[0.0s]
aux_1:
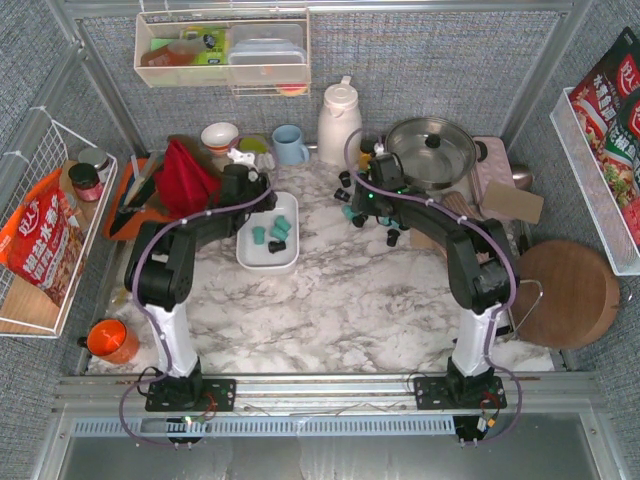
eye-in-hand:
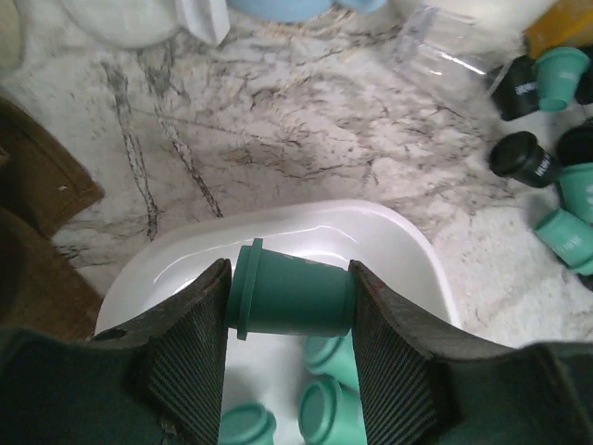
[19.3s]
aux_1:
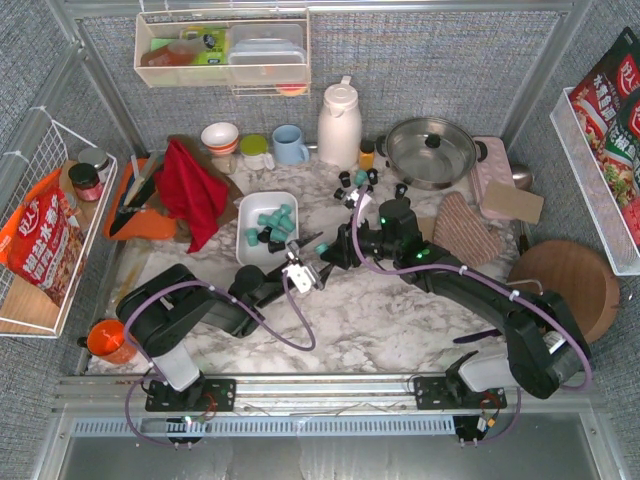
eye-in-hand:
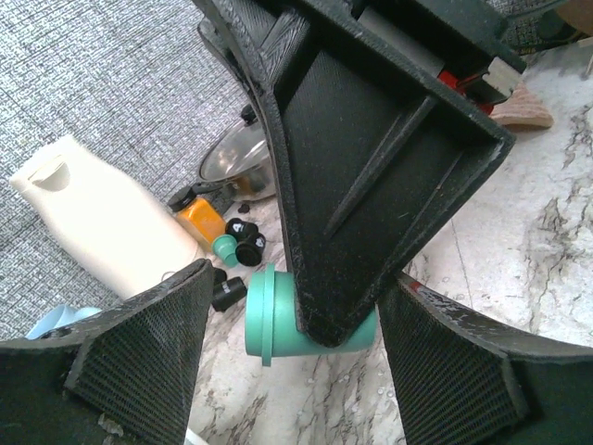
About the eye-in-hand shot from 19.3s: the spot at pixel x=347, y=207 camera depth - 4.2 inches
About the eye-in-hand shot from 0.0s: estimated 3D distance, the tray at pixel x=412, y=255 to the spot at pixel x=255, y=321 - 4.0 inches
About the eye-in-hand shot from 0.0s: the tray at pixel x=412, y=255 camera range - 7.4 inches
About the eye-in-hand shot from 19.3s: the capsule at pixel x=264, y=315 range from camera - 4.6 inches
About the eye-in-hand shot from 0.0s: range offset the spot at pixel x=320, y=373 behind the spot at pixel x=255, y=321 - 2.8 inches
